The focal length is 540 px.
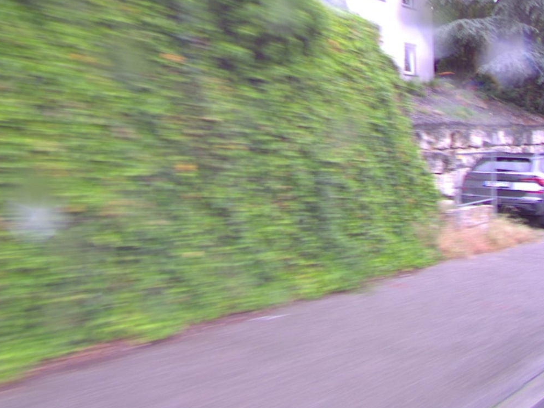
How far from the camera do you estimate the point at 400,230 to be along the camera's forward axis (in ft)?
25.4

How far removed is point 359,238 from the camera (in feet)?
22.4

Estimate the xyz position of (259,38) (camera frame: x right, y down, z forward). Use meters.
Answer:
(-0.14, -1.87, 6.32)

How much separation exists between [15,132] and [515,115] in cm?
1904

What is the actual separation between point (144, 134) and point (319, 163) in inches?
93.0

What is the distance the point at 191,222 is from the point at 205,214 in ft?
0.70

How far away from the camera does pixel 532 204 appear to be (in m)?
11.8

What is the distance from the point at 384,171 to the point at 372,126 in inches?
25.3

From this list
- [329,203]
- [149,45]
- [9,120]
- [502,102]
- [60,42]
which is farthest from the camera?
[502,102]

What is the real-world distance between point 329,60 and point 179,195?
333 cm

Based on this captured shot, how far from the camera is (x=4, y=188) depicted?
12.0 ft

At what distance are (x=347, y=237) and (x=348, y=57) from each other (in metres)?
2.58

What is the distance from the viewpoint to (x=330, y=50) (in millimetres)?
7579

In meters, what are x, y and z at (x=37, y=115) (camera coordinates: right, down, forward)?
(-1.79, -0.64, 3.92)

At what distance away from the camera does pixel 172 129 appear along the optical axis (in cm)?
500

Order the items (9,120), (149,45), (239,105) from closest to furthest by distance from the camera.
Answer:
(9,120) < (149,45) < (239,105)

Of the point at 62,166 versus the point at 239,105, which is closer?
the point at 62,166

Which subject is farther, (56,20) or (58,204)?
(56,20)

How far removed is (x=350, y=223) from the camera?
676cm

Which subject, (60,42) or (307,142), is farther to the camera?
(307,142)

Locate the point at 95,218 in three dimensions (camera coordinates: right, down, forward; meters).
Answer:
(-1.39, 0.12, 4.15)

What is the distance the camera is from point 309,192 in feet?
20.6

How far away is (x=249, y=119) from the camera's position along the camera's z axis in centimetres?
573
